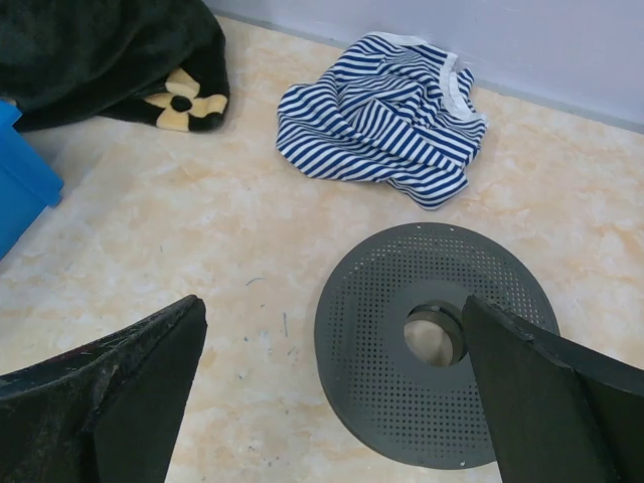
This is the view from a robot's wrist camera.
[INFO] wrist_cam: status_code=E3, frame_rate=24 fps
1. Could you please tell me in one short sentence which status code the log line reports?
The log line reports status code E3.
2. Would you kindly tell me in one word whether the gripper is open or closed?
Open
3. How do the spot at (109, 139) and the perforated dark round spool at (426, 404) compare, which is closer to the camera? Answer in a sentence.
It looks like the perforated dark round spool at (426, 404) is nearer.
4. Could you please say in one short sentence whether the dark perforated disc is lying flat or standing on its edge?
The disc is lying flat.
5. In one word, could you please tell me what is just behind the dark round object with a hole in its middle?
Cloth
